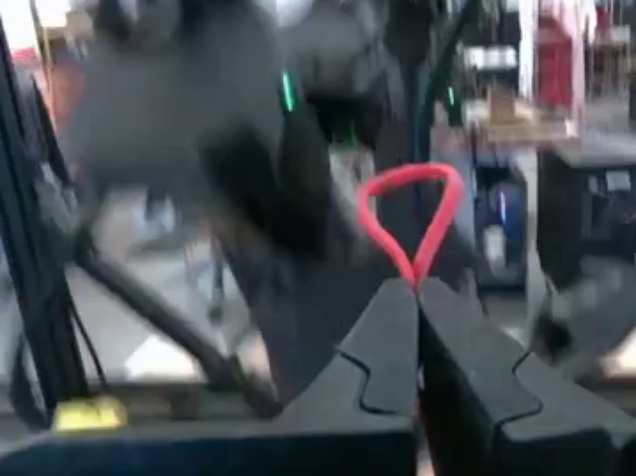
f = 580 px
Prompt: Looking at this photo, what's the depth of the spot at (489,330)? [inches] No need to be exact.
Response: Depth: 3 inches.

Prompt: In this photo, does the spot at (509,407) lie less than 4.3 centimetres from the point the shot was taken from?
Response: No

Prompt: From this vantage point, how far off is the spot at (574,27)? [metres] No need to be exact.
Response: Around 4.09 metres.

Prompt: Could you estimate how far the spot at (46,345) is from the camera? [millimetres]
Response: Around 601 millimetres.

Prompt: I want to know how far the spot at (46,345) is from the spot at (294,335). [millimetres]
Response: ~484 millimetres

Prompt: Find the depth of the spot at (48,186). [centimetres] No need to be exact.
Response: Roughly 56 centimetres.

